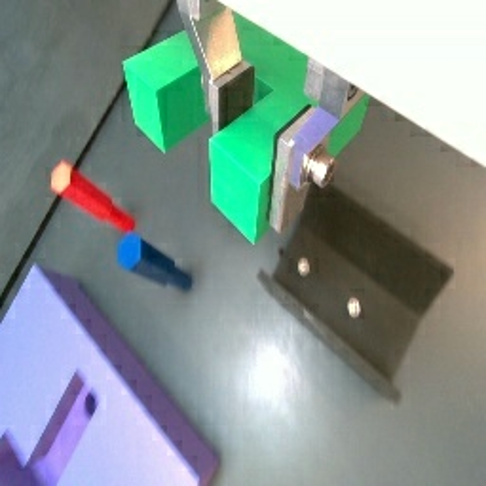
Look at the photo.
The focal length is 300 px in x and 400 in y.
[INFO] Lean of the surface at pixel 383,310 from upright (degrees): 89
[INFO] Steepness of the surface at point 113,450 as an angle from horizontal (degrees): 0
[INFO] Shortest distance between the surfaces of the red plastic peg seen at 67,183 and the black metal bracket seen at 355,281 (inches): 6.4
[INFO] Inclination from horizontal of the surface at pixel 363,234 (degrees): 50
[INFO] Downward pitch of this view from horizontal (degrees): 69
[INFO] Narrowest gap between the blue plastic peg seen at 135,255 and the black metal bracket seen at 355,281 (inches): 3.0
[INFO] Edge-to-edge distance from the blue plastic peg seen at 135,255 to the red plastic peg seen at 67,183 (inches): 2.7
